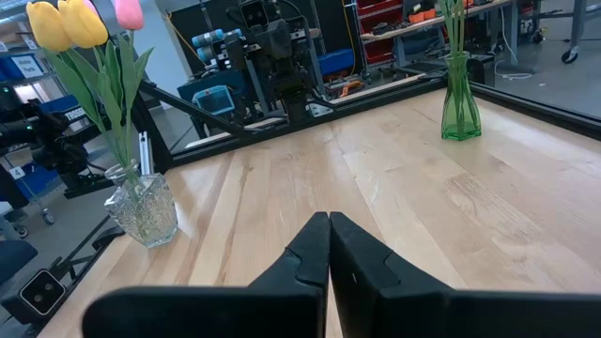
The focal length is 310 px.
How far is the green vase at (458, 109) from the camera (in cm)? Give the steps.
Physical size ≈ 12.5 cm
Edge pixels: (453, 57), (462, 140)
Size in pixels = sqrt((462 - 453)^2 + (140 - 57)^2) = 83 px
Distance from the camera = focal length * physical size / size in pixels = 310 * 12.5 / 83 = 46.7 cm
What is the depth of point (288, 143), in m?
0.682
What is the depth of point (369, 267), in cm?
6.6
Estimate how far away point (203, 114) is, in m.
0.723
